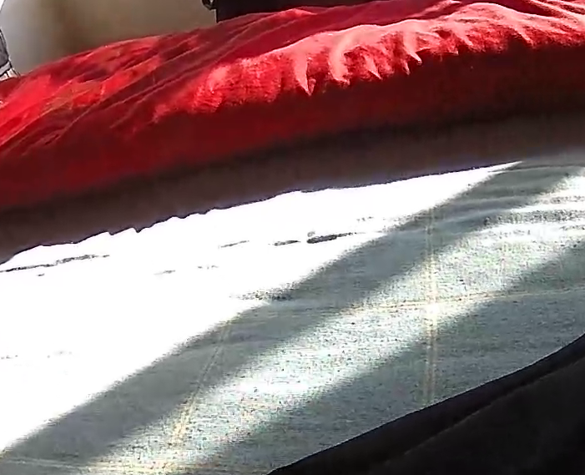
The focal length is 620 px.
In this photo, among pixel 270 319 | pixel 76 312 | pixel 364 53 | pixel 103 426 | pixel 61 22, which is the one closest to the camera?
pixel 103 426

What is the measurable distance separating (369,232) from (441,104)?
22.6 cm

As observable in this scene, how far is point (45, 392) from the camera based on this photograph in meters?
0.470

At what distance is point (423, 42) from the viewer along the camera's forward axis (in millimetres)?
715

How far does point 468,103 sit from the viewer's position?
677 millimetres

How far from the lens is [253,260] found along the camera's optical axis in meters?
0.557

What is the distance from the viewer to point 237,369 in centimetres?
42.7

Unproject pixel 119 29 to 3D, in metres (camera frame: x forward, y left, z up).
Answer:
(2.485, 0.728, 0.907)

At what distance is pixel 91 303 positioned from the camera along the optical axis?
57.5cm

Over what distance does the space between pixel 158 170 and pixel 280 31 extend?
314mm

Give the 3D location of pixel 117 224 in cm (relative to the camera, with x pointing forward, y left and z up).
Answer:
(72.1, 20.7, 2.1)

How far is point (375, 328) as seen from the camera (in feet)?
1.409

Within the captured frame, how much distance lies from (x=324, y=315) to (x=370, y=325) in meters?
0.041

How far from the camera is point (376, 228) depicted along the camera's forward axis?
549mm

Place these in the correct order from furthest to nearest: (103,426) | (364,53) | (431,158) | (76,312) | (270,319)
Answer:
(364,53) → (431,158) → (76,312) → (270,319) → (103,426)

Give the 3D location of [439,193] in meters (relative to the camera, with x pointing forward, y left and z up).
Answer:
(0.574, -0.136, 0.044)

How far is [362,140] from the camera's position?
72.0cm

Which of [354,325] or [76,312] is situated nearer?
[354,325]

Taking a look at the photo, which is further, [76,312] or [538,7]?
[538,7]

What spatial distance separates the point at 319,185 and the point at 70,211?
1.173 feet

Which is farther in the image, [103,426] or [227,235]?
[227,235]

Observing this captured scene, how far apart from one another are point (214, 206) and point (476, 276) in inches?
12.94

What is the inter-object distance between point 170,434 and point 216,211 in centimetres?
32.3
